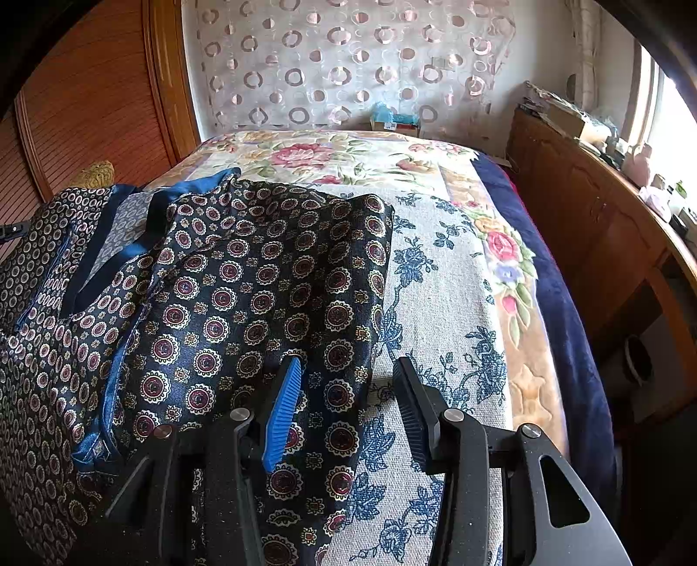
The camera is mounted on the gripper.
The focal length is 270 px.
ok so the spot at pixel (205, 129) and the blue collar @ (157, 225), which one is further away from the camera in this shot
the spot at pixel (205, 129)
ok so the spot at pixel (170, 145) and the bed @ (444, 279), which one is further away from the camera in this shot
the spot at pixel (170, 145)
ok so the spot at pixel (537, 244) and the spot at pixel (531, 146), which one is further away from the camera in this shot
the spot at pixel (531, 146)
ok so the spot at pixel (479, 96) and the spot at pixel (326, 430), which one is further away from the camera in this shot
the spot at pixel (479, 96)
Say the depth of the spot at pixel (323, 102).
147.4 cm
Estimate, in the real 3D scene, the distance from the bed @ (444, 279) to the blue collar @ (157, 225).
24.6 cm
how far is the spot at pixel (479, 96) from the spot at pixel (537, 244) in real life
134.0 cm
